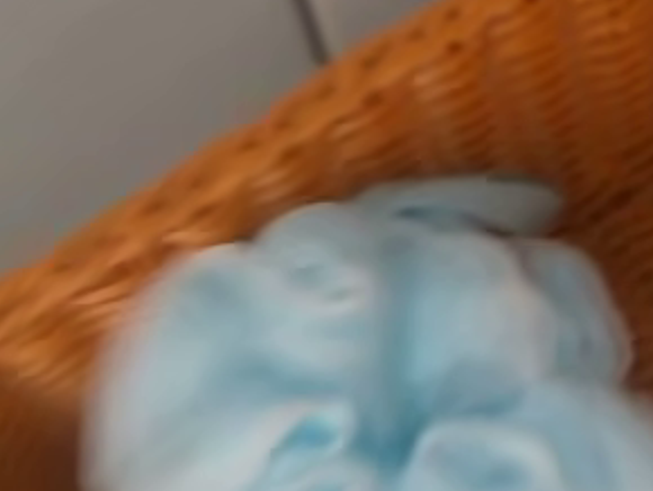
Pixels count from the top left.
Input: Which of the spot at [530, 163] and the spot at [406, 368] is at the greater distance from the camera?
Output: the spot at [530, 163]
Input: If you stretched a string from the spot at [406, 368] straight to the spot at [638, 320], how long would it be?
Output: 11.1 centimeters
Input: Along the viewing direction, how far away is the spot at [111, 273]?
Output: 34.8 centimeters
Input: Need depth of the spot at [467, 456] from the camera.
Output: 31.3 centimeters
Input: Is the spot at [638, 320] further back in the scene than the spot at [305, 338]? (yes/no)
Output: yes
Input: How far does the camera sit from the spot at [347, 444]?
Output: 32.1 centimeters
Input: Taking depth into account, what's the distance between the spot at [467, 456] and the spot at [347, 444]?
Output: 2.8 centimeters
